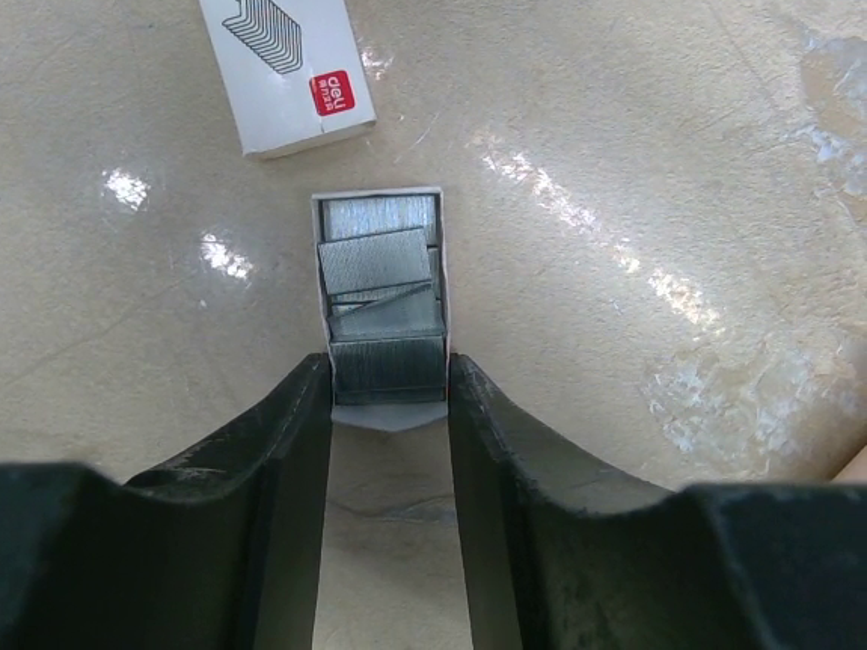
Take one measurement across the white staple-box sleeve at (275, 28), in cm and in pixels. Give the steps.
Physical size ≈ 2.9 cm
Edge pixels: (213, 46), (345, 9)
Size in the image = √((345 - 213)² + (46 - 9)²) = 137 px
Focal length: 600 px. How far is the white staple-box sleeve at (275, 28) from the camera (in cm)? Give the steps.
Distance = focal length × physical size / size in the image = 600 × 2.9 / 137 = 12.7 cm
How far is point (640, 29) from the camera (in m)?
0.139
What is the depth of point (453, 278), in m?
0.149
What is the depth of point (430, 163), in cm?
14.5
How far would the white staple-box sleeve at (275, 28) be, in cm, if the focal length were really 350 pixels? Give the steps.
Distance = focal length × physical size / size in the image = 350 × 2.9 / 137 = 7.4 cm
